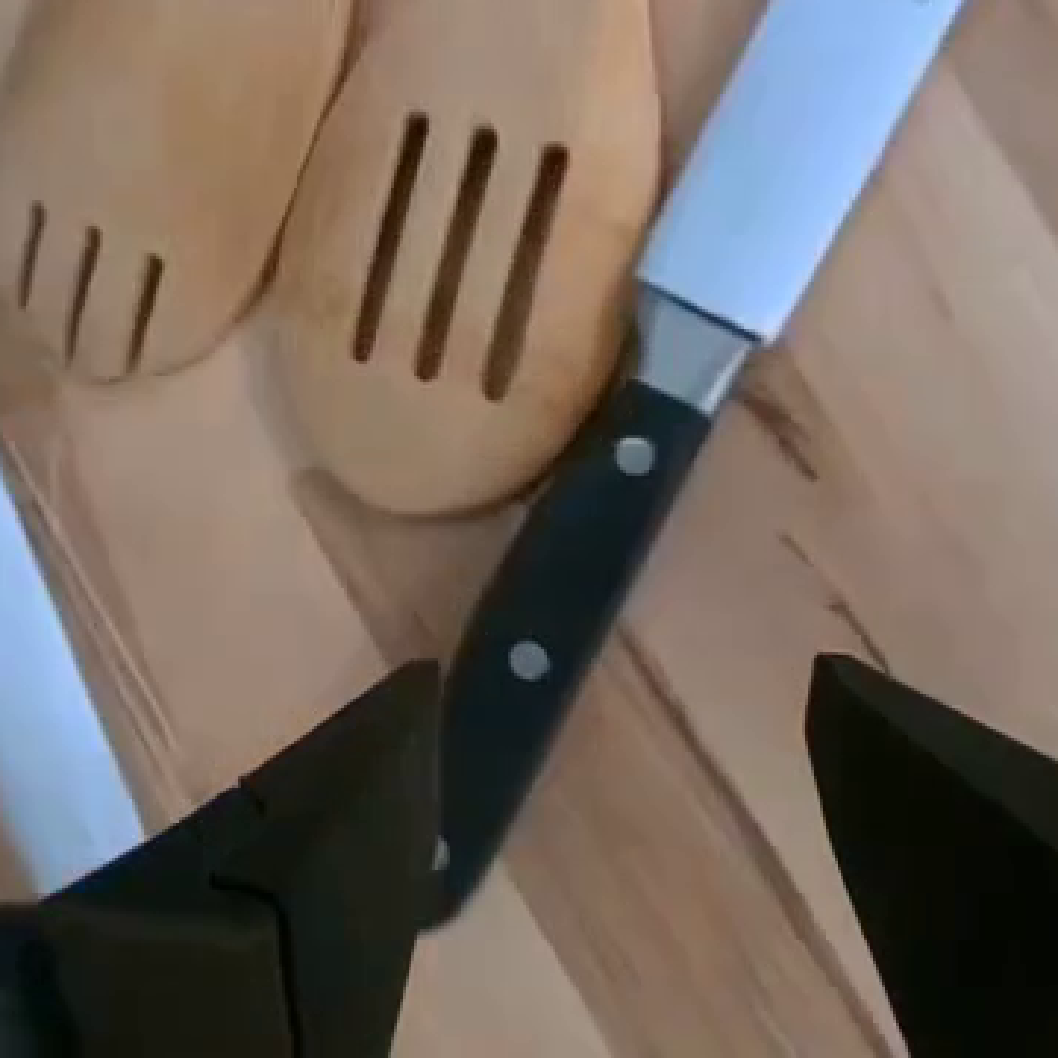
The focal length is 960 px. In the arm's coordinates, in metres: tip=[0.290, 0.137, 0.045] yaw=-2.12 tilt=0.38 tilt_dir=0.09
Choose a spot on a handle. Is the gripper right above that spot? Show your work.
Handle: pixel (542, 621)
Where the gripper would land: (690, 617)
Error right in the picture ≈ -0.022 m
Error up in the picture ≈ 0.001 m
Picture right, in the arm's axes = (cos(yaw), sin(yaw)) = (cos(-2.12), sin(-2.12)) = (-0.522, -0.853)
Picture up, in the arm's axes = (-sin(yaw), cos(yaw)) = (0.853, -0.522)
Move = error right × picture right + error up × picture up = -0.022 × (-0.522, -0.853) + 0.001 × (0.853, -0.522) = (0.012, 0.018) m
Target = tip + move = (0.290, 0.137) + (0.012, 0.018) = (0.302, 0.155) m
Length of the move = √(0.012² + 0.018²) = 0.022 m
Lined up (within 0.02 m)? 0.022 ≥ 0.02, so no
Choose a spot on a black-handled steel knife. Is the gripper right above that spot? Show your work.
Black-handled steel knife: pixel (836, 60)
Where the gripper would land: (690, 617)
Error right in the picture ≈ 0.023 m
Error up in the picture ≈ 0.089 m
Picture right, in the arm's axes = (cos(yaw), sin(yaw)) = (cos(-2.12), sin(-2.12)) = (-0.522, -0.853)
Picture up, in the arm's axes = (-sin(yaw), cos(yaw)) = (0.853, -0.522)
Move = error right × picture right + error up × picture up = 0.023 × (-0.522, -0.853) + 0.089 × (0.853, -0.522) = (0.064, -0.066) m
Target = tip + move = (0.290, 0.137) + (0.064, -0.066) = (0.354, 0.071) m
Length of the move = √(0.064² + (-0.066)²) = 0.092 m
Lined up (within 0.02 m)? 0.092 ≥ 0.02, so no
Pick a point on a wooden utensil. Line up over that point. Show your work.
Wooden utensil: pixel (477, 195)
Where the gripper would land: (690, 617)
Error right in the picture ≈ -0.034 m
Error up in the picture ≈ 0.072 m
Picture right, in the arm's axes = (cos(yaw), sin(yaw)) = (cos(-2.12), sin(-2.12)) = (-0.522, -0.853)
Picture up, in the arm's axes = (-sin(yaw), cos(yaw)) = (0.853, -0.522)
Move = error right × picture right + error up × picture up = -0.034 × (-0.522, -0.853) + 0.072 × (0.853, -0.522) = (0.079, -0.009) m
Target = tip + move = (0.290, 0.137) + (0.079, -0.009) = (0.369, 0.128) m
Length of the move = √(0.079² + (-0.009)²) = 0.080 m
Lined up to begin with (within 0.02 m)? 0.080 ≥ 0.02, so no
